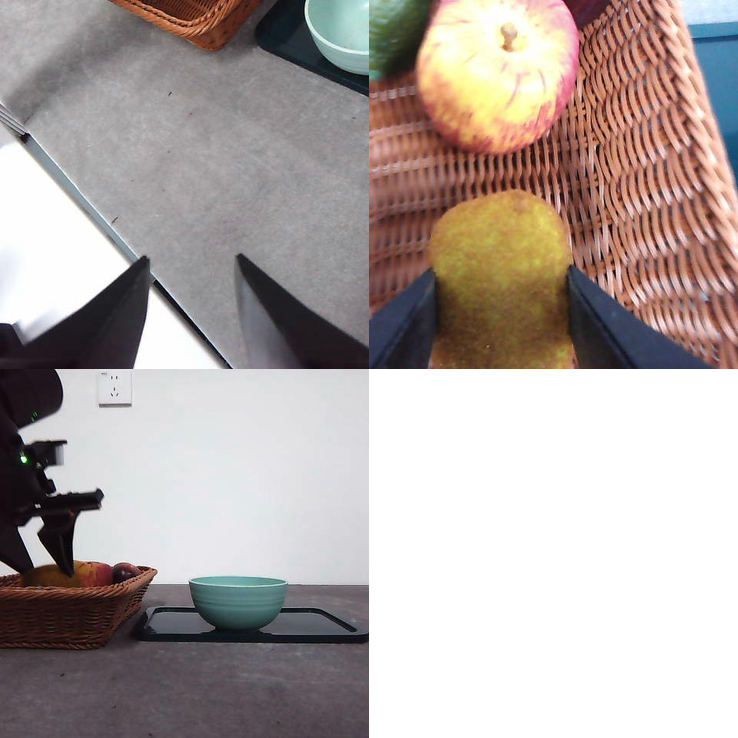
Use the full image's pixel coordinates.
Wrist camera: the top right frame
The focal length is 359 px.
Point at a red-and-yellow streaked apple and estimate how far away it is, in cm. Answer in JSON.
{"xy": [497, 71], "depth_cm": 13.8}
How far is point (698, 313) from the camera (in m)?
0.154
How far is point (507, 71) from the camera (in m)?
0.138
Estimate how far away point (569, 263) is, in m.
0.117
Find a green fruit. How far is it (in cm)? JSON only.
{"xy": [371, 32], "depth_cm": 16.5}
